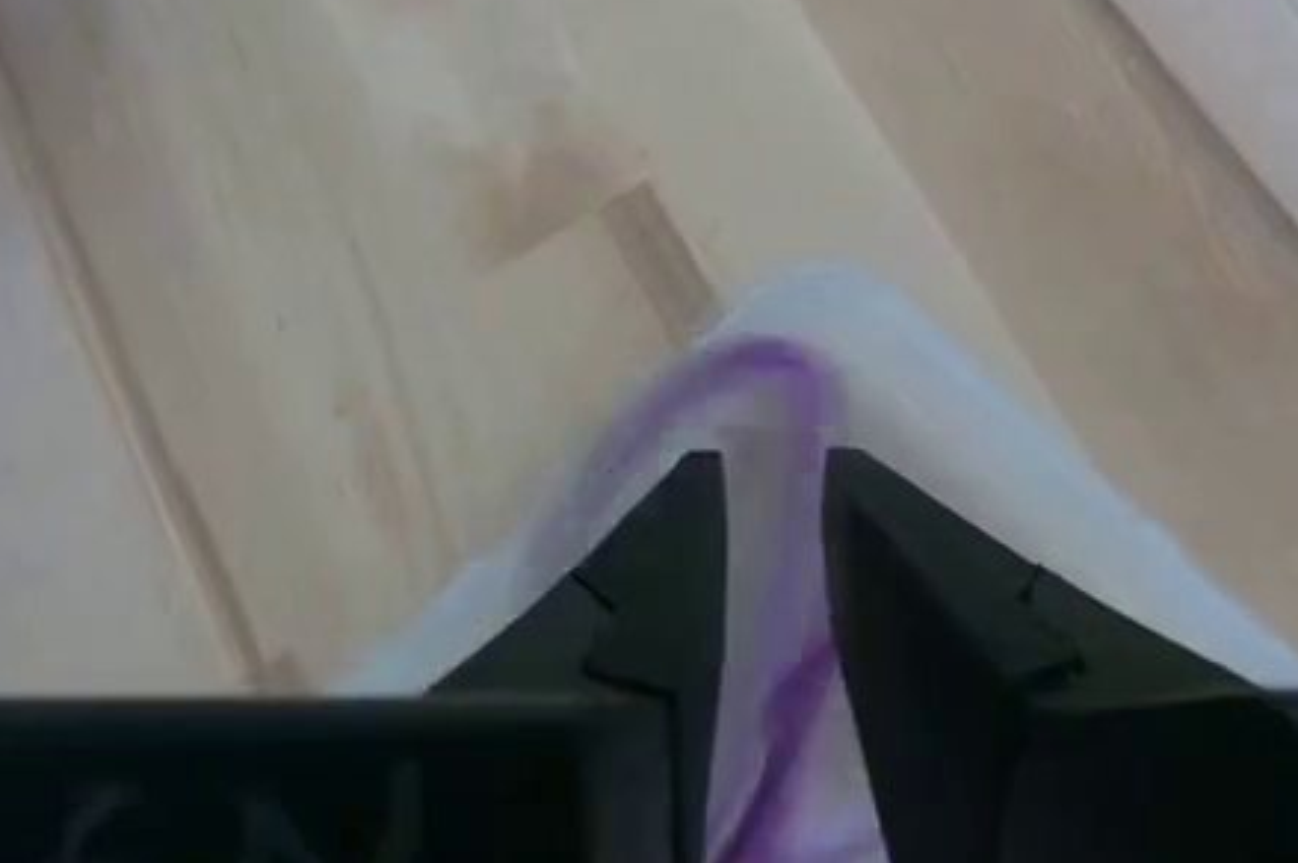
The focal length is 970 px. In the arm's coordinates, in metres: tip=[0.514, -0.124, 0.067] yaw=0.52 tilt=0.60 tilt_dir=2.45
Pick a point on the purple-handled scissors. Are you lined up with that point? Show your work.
Purple-handled scissors: pixel (755, 391)
Going straight down, the gripper lands at: (844, 518)
Error right in the image: about -0.016 m
Error up in the image: about 0.024 m
Image right, in the arm's axes = (cos(yaw), sin(yaw)) = (cos(0.52), sin(0.52)) = (0.868, 0.497)
Image up, in the arm's axes = (-sin(yaw), cos(yaw)) = (-0.497, 0.868)
Move = error right * image right + error up * image up = -0.016 * (0.868, 0.497) + 0.024 * (-0.497, 0.868) = (-0.026, 0.013) m
New position = tip + move = (0.514, -0.124) + (-0.026, 0.013) = (0.488, -0.111) m
Distance to move = sqrt((-0.026)^2 + 0.013^2) = 0.029 m
Lined up (within 0.02 m)? 0.029 >= 0.02, so no
